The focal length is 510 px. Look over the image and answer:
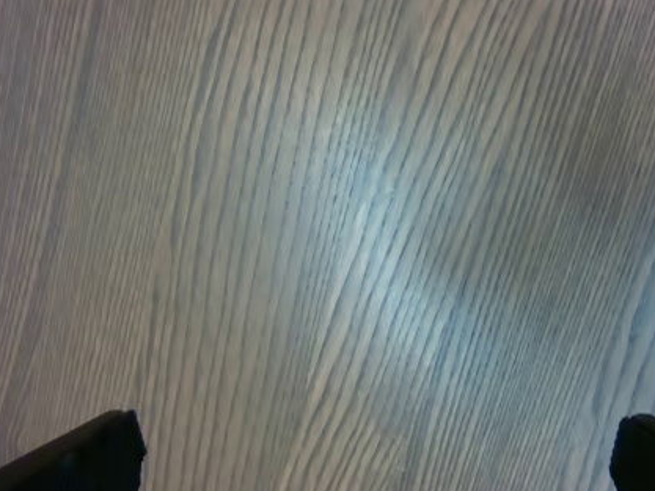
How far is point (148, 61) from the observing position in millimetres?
341

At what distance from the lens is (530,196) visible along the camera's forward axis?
0.281 m

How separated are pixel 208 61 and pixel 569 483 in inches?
13.45

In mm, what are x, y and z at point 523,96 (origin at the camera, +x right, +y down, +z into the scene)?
(111, -84, 278)

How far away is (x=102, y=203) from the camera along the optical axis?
36.1 cm

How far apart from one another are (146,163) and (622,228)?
296mm

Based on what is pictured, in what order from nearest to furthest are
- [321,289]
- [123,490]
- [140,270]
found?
[123,490]
[321,289]
[140,270]

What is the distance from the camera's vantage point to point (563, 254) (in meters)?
0.279

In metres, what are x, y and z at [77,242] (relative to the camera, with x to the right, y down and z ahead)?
(-0.171, -0.002, 0.370)

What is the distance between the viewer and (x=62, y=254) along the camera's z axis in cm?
37.4

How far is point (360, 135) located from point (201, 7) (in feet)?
0.425

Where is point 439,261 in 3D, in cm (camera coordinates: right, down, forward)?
(6.7, 0.9, 30.0)

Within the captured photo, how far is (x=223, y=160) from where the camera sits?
13.10 inches

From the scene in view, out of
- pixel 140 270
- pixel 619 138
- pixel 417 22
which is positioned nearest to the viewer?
pixel 619 138

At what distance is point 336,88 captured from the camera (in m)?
0.308

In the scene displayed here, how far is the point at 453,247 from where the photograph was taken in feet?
0.973

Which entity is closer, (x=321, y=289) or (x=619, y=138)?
(x=619, y=138)

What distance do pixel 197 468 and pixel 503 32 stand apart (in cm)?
34.4

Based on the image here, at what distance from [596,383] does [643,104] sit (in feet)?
0.522

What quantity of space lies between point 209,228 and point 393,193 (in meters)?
0.123

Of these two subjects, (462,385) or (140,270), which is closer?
(462,385)

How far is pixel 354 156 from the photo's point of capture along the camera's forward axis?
30.9cm

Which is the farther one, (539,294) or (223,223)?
(223,223)
